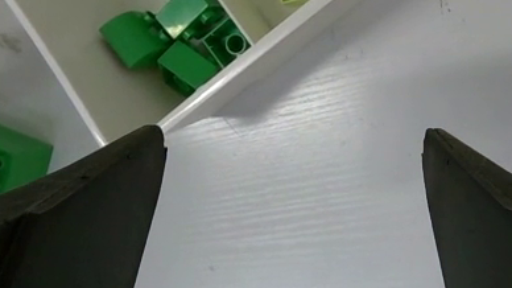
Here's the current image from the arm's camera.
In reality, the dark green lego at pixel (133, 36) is 3 cm wide.
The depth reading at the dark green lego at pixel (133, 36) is 31 cm.
